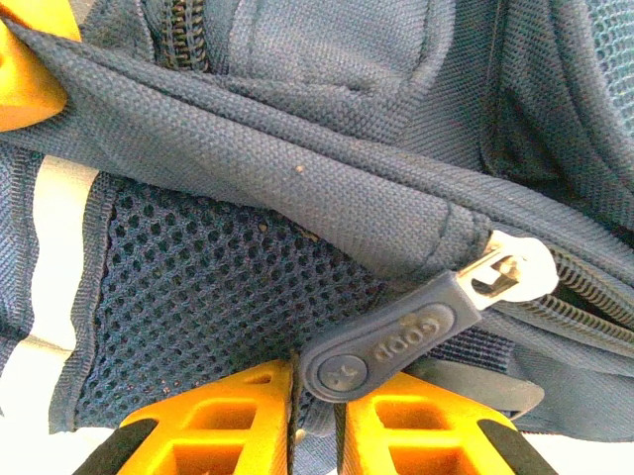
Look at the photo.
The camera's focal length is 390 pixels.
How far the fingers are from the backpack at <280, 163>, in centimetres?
5.9 centimetres, roughly.

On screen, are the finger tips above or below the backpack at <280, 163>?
The finger tips appear below the backpack at <280, 163> in the photo.

